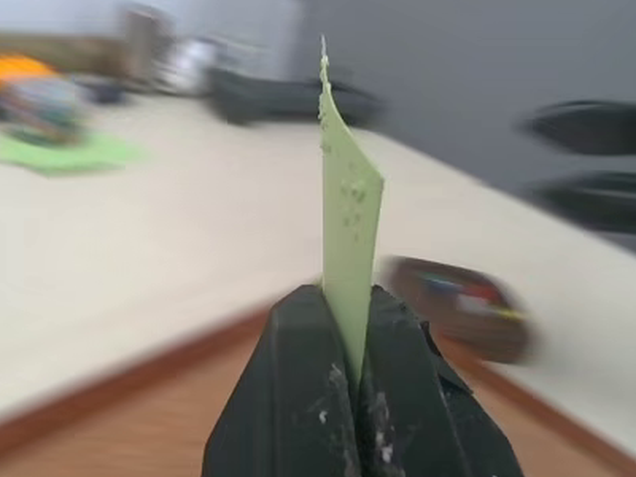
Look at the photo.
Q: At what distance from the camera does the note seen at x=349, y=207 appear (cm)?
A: 7.8cm.
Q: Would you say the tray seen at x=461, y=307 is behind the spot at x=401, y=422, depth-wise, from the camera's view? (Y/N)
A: Y.
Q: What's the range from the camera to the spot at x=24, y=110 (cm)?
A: 49.1cm.
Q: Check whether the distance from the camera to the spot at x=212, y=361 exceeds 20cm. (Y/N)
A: Y.
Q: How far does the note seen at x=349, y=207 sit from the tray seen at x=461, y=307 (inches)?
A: 12.9in.
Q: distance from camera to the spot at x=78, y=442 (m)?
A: 0.223m.
